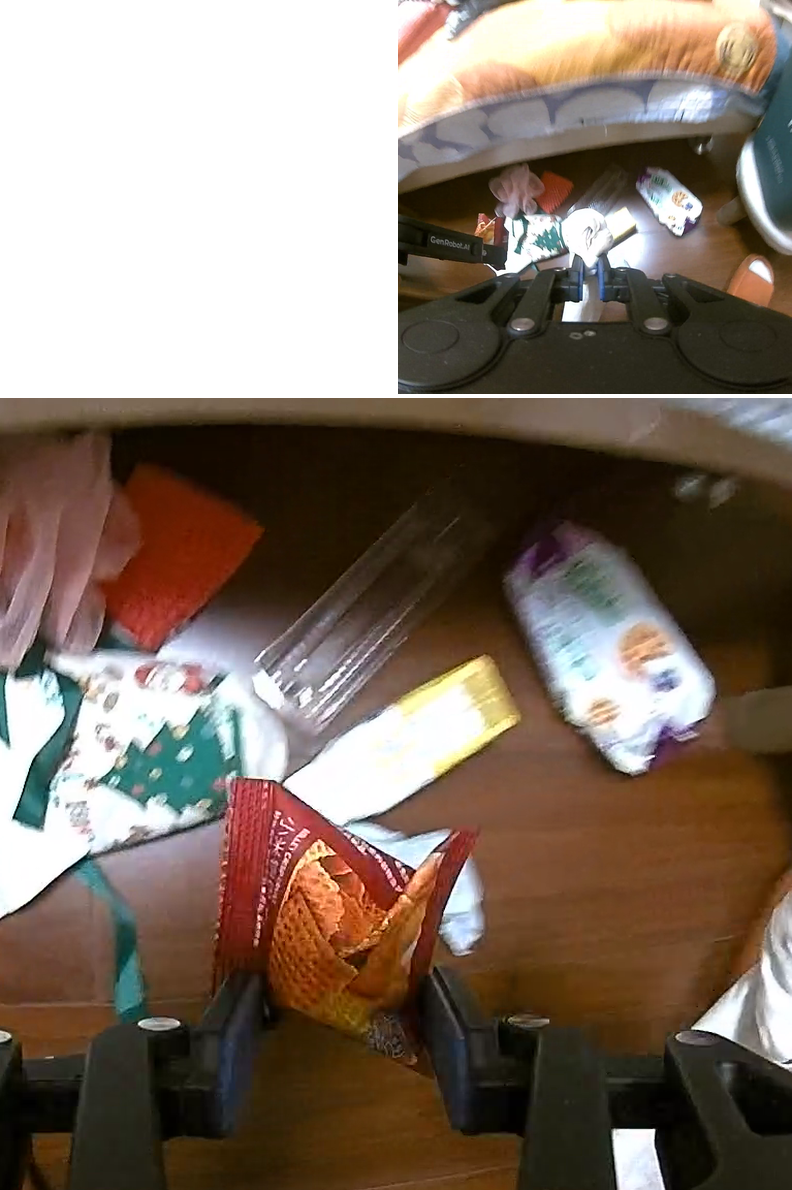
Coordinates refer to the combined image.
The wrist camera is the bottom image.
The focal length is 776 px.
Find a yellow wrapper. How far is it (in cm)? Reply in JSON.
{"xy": [435, 726], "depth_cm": 43.1}
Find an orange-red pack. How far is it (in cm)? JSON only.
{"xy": [176, 550], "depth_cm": 42.3}
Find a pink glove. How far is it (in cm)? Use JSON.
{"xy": [22, 550], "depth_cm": 33.9}
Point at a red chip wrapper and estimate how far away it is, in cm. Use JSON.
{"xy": [342, 911], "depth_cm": 13.8}
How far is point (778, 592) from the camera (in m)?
0.54
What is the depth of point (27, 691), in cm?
38.2
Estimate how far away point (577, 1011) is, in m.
0.50
